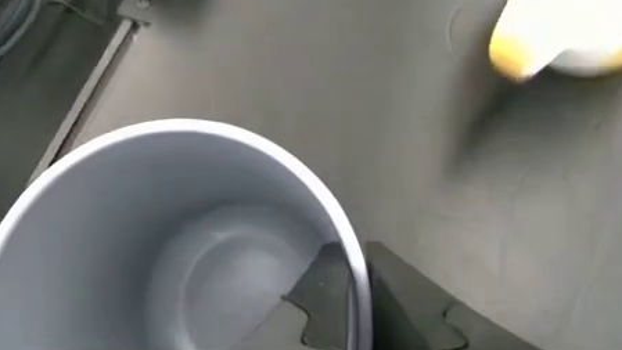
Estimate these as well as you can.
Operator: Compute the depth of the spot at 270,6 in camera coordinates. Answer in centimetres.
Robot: 22.2 centimetres
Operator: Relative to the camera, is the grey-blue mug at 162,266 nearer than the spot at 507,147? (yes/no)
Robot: yes
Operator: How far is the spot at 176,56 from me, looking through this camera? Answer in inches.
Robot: 8.7 inches
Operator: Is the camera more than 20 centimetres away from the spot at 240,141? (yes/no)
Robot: no
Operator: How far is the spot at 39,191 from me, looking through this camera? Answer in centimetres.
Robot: 10.1 centimetres
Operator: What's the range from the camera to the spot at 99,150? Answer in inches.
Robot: 4.1 inches
